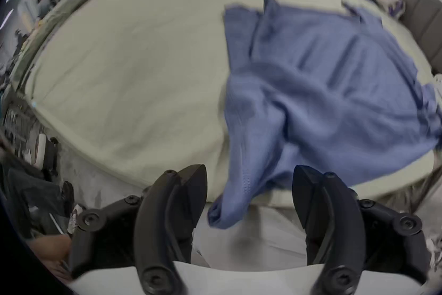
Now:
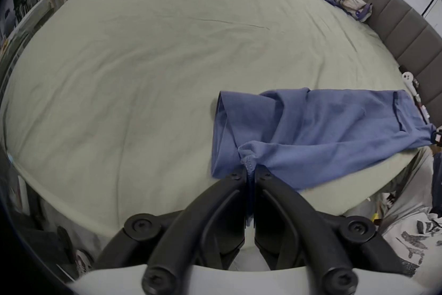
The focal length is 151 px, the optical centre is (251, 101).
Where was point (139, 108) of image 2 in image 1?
[150, 56]
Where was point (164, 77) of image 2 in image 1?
[177, 35]
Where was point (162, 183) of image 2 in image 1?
[148, 113]
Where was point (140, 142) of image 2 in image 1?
[143, 80]
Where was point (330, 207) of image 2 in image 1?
hidden
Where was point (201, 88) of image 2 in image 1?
[205, 43]
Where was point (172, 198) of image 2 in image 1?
[151, 128]
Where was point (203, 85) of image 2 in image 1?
[208, 41]
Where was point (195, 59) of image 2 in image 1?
[207, 23]
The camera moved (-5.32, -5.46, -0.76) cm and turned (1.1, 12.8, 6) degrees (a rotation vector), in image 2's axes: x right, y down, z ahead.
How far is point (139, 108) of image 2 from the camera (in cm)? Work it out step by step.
In image 1: (150, 56)
Lens distortion: too large to triangulate
Estimated depth ≈ 15.7 cm
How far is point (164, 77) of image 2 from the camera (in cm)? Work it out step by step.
In image 1: (177, 35)
Lens distortion: too large to triangulate
Estimated depth ≈ 18.9 cm
